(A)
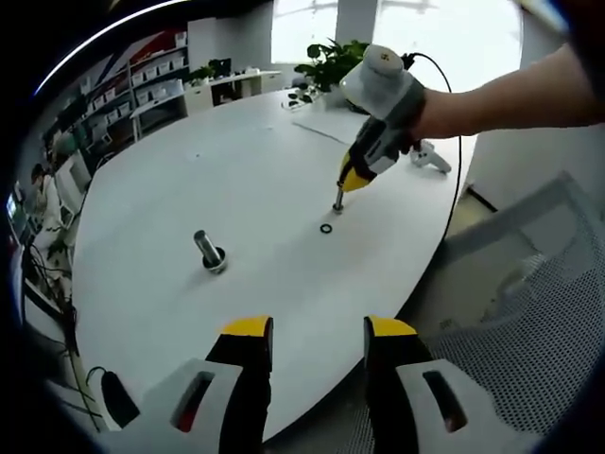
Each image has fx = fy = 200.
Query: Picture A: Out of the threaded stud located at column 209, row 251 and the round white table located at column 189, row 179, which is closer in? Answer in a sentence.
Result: The threaded stud is closer to the camera.
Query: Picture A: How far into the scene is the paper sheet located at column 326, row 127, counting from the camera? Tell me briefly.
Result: 601 mm.
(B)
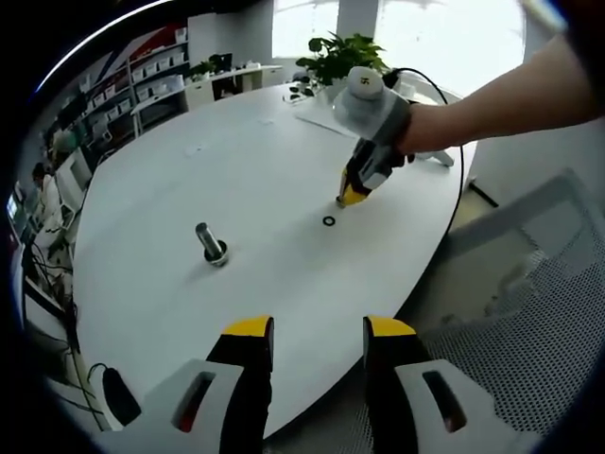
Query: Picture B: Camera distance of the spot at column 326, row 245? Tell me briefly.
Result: About 284 mm from the camera.
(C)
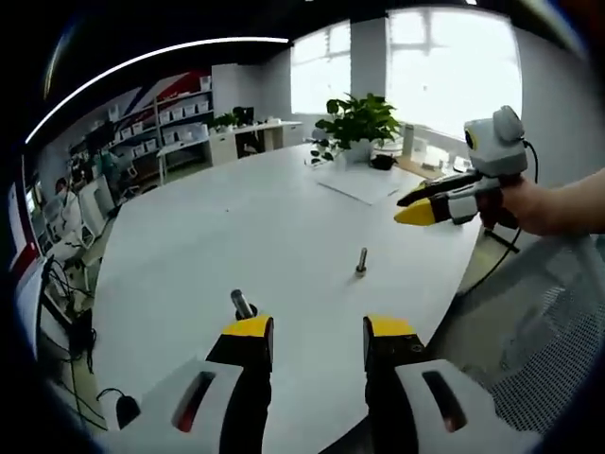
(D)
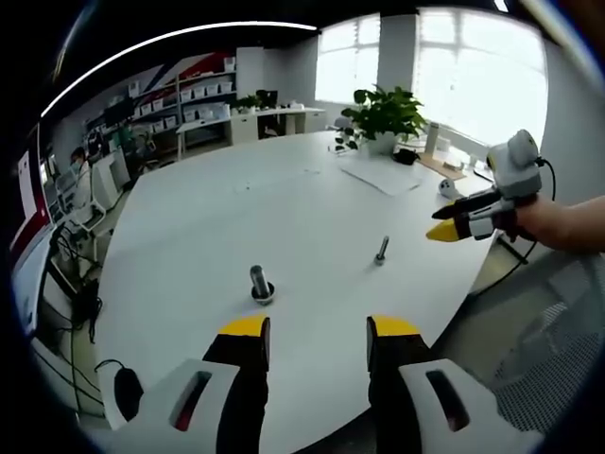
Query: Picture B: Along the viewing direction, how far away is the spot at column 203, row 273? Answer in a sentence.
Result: It's about 244 mm away.
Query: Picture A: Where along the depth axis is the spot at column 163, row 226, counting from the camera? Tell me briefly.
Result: Roughly 300 mm.
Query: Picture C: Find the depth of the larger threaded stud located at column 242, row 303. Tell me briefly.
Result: 247 mm from the camera.
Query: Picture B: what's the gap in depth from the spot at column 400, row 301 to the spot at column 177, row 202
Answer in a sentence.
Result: The spot at column 177, row 202 sits 97 mm further back.
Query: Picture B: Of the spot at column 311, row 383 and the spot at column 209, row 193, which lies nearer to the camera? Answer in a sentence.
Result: The spot at column 311, row 383 sits closer.
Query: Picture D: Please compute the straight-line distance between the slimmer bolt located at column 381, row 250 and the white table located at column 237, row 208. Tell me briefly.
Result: About 362 mm.
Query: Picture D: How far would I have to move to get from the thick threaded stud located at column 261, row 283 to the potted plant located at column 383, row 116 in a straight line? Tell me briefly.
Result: Approximately 875 mm.
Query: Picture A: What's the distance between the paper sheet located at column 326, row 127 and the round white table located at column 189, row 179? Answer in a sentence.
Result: It comes to 450 mm.
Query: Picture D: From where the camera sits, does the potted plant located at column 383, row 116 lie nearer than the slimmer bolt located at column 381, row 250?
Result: No.
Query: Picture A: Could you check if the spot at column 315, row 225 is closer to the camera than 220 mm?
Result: No.
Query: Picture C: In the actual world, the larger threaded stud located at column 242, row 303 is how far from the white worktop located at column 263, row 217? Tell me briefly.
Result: Estimated: 310 mm.
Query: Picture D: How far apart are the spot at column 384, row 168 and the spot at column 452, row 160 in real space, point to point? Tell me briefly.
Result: Straight line: 730 mm.
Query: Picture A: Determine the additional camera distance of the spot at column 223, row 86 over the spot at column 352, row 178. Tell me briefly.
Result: Close to 2635 mm.
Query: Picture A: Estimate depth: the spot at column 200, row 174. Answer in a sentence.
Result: The depth is 407 mm.
